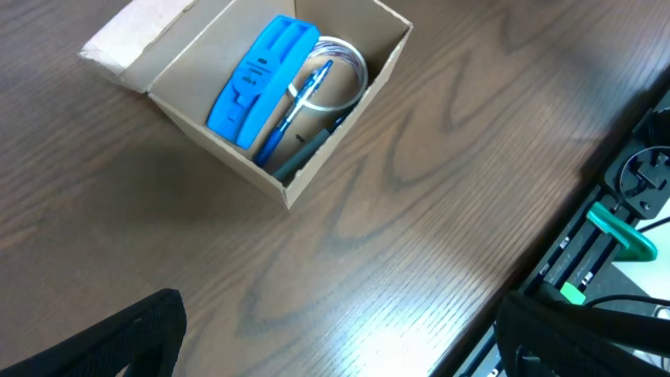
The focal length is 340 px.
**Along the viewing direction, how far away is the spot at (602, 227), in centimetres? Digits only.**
35.7

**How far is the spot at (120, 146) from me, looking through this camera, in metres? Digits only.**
0.358

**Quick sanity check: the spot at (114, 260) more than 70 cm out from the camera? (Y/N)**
N

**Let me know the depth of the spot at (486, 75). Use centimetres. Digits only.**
41.2

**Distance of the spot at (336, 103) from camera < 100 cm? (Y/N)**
Y

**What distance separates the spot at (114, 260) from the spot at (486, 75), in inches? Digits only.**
18.1

